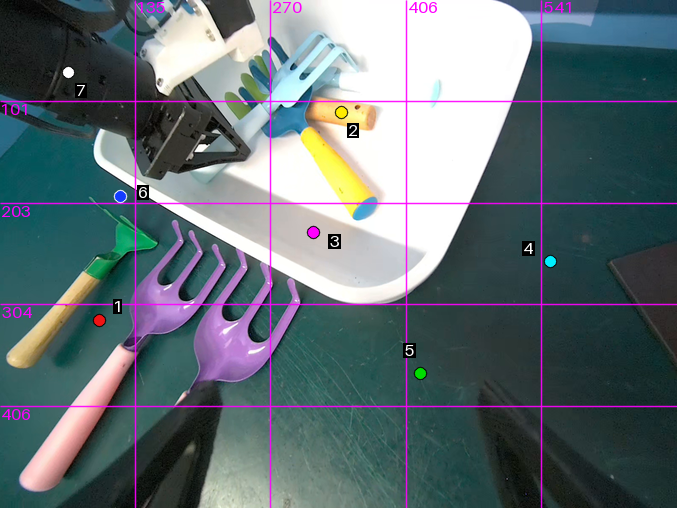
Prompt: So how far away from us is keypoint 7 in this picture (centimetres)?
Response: 16.8

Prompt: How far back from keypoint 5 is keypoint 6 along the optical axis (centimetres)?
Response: 15.7

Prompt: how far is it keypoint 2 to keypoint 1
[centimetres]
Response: 31.3

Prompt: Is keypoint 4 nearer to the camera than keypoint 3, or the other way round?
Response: keypoint 4

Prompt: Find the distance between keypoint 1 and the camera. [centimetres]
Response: 29.0

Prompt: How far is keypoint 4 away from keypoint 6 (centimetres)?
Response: 46.1

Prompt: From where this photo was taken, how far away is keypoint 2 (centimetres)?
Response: 28.9

